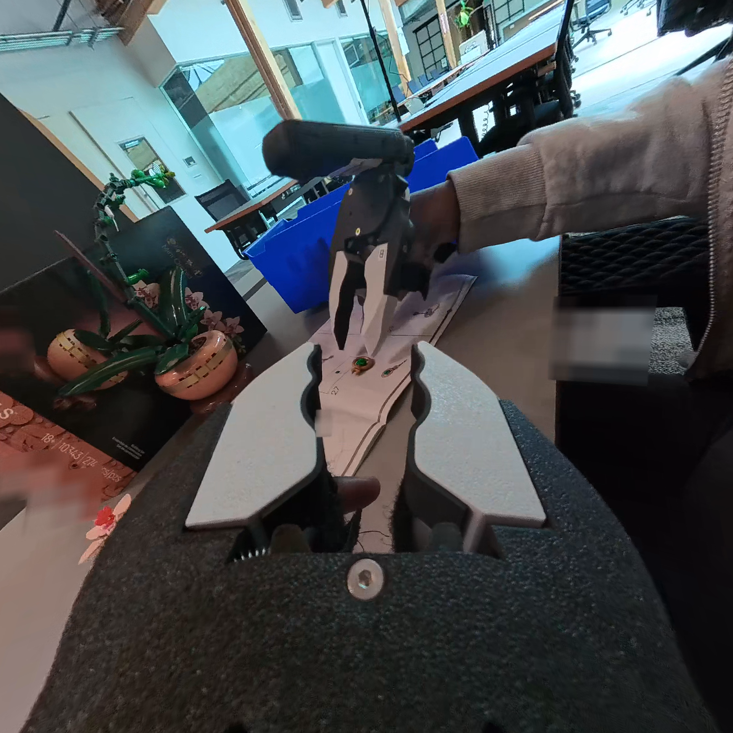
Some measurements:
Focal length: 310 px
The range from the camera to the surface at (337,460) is 9 in.
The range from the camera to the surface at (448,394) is 4 in.
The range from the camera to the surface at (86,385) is 11 in.
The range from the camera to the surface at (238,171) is 185 in.
